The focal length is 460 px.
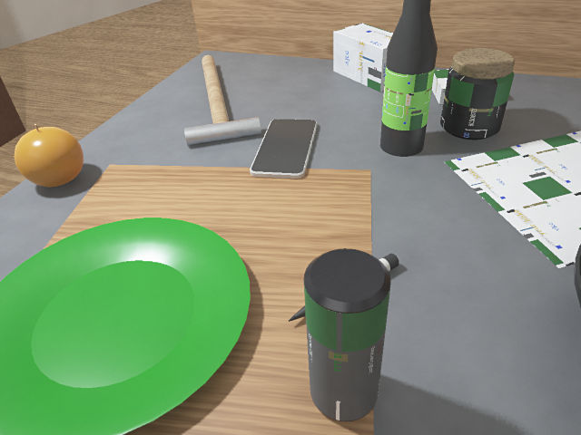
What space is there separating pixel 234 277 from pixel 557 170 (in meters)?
0.430

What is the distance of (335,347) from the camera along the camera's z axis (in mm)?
285

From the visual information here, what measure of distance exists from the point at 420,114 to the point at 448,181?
0.094m

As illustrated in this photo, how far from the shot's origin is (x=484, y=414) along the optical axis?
343mm

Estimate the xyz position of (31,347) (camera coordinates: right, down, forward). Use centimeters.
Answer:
(-23.1, 11.6, 41.0)

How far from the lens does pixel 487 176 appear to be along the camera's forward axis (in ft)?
1.899

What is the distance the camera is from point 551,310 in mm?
414

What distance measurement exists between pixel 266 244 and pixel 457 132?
333 millimetres

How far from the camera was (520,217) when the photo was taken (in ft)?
1.688

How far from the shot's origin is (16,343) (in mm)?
410

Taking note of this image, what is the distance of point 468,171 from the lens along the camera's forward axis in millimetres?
589

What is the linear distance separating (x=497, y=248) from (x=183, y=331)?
325 millimetres

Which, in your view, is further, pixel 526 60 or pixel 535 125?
pixel 526 60

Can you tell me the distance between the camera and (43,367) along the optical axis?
39.3cm

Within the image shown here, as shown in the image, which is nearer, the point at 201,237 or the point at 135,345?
the point at 135,345

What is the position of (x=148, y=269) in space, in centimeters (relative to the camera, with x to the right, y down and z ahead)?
(-14.8, 5.4, 47.8)

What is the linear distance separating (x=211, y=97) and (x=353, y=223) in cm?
37.0

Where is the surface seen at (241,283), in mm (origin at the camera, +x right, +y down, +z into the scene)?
(-46, 63, 437)

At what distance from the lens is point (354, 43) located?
0.793 m

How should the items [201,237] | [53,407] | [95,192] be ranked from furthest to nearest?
[95,192] > [201,237] > [53,407]

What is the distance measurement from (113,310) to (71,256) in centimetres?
9.5

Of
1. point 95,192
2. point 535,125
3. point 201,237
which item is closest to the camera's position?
point 201,237

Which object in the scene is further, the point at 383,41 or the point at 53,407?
the point at 383,41
